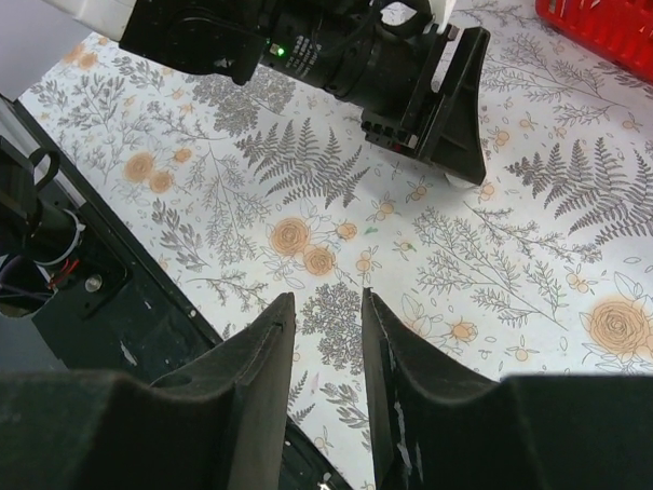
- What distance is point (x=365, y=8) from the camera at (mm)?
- around 261 mm
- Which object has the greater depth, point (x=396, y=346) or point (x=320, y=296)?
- point (x=320, y=296)
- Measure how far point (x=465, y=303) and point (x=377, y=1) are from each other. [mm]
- around 239 mm
